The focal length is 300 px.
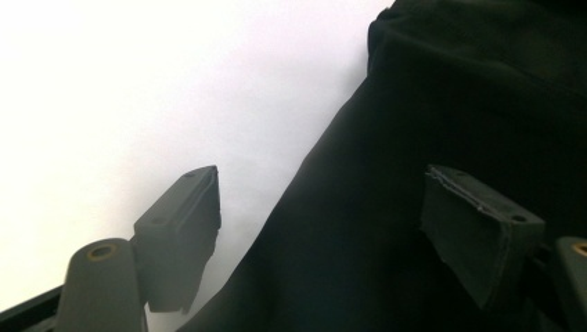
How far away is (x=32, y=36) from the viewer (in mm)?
170

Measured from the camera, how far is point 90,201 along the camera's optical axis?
120mm

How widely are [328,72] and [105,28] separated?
13.1 cm

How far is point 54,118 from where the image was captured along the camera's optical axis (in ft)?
0.462

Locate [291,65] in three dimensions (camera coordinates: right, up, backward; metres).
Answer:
(0.000, 0.050, -0.148)

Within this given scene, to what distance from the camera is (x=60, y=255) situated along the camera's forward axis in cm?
11.0

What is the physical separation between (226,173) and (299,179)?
0.034 metres

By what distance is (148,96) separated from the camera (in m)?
0.144

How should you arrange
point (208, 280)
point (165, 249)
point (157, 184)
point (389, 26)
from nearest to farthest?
1. point (165, 249)
2. point (208, 280)
3. point (157, 184)
4. point (389, 26)

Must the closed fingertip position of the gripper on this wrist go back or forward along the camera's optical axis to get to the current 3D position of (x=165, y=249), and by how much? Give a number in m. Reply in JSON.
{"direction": "back", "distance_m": 0.048}

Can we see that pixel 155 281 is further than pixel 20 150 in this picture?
No

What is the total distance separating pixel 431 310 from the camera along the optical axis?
8.9 centimetres

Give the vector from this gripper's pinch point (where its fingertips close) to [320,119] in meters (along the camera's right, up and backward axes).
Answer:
(0.003, 0.028, -0.017)

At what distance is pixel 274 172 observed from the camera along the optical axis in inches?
4.76

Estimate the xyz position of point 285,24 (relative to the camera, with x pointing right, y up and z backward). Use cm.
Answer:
(-0.4, 7.7, -16.2)

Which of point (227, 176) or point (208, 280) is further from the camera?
point (227, 176)

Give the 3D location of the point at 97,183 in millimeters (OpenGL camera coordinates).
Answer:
(-80, -7, -123)

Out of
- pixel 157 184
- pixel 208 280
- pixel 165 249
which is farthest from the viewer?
pixel 157 184

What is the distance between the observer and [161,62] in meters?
0.154

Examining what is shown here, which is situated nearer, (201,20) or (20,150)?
(20,150)

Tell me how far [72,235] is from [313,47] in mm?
134

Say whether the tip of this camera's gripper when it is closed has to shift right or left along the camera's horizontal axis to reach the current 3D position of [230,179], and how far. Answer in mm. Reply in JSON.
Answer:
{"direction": "left", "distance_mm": 34}

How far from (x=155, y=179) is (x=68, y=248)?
3.9cm

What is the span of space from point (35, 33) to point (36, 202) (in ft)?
0.368

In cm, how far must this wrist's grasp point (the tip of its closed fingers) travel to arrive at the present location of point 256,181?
2.4

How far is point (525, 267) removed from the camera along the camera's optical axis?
64 millimetres

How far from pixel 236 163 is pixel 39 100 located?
109 millimetres
